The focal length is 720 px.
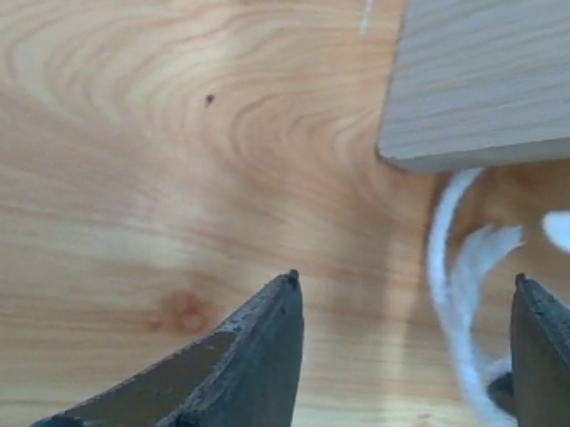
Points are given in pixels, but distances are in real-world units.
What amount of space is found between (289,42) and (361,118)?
0.030 meters

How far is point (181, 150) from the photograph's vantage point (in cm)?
18.2

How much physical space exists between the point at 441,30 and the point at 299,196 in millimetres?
61

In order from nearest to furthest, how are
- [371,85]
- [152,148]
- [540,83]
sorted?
[540,83] < [152,148] < [371,85]

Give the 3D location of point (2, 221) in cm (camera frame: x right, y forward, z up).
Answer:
(-5.8, 16.3, -0.2)

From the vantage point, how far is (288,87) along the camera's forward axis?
196 millimetres

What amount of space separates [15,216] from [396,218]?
10.2 cm

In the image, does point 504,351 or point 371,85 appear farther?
point 504,351

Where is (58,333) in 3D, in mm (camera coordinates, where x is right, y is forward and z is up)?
(-48, 168, -26)

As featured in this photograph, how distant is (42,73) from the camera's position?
167 millimetres

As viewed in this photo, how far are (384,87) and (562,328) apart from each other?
0.118m

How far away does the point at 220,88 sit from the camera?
0.614 ft

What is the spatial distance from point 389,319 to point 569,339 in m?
0.109

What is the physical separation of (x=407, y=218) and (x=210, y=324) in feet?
0.224

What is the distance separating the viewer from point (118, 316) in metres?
0.174

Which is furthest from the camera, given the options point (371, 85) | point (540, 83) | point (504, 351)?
point (504, 351)

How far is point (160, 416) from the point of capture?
0.082 metres

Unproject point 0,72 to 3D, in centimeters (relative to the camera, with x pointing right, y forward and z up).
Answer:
(-5.9, 16.3, 3.0)

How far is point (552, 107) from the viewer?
0.500 ft

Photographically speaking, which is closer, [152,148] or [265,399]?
[265,399]

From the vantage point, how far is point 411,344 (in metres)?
0.215

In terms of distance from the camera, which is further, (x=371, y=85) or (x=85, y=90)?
(x=371, y=85)

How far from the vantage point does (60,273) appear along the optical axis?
0.168 m
